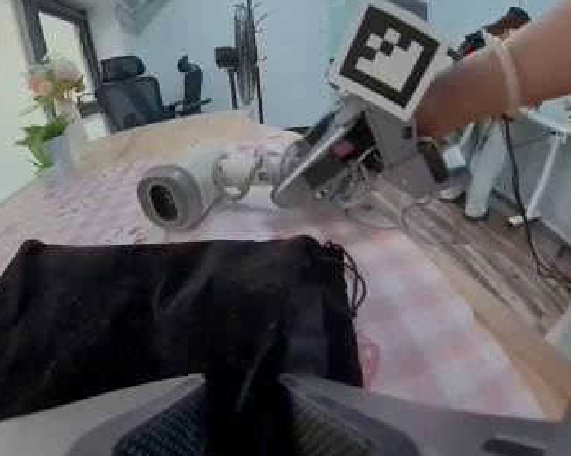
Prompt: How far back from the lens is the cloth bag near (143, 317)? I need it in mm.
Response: 141 mm.

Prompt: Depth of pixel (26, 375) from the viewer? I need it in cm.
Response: 9.2 cm.

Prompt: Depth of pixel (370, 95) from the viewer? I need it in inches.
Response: 6.3 in.

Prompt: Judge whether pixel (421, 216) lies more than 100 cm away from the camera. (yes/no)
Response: Yes.

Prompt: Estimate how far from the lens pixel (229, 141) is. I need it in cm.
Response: 56.0 cm.

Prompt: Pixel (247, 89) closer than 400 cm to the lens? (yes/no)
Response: Yes.

